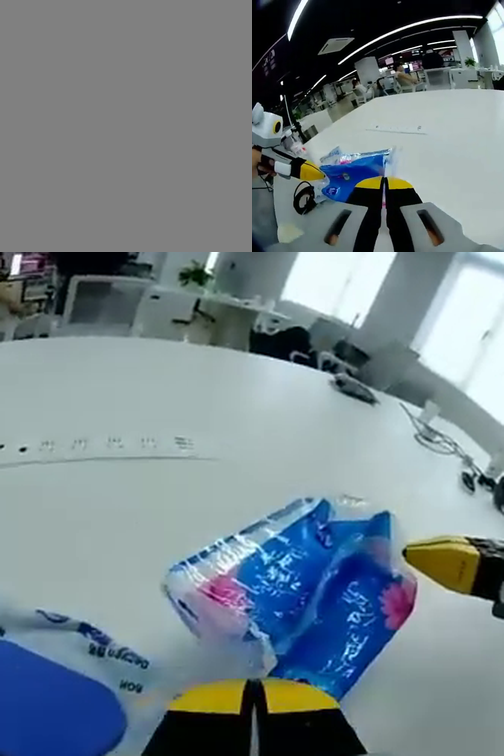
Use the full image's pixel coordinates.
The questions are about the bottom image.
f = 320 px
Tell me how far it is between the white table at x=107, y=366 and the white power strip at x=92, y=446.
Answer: About 31.0 centimetres.
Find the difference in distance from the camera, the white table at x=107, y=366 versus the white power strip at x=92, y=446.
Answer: About 20.9 centimetres.
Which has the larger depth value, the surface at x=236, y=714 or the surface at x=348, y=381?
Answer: The surface at x=348, y=381.
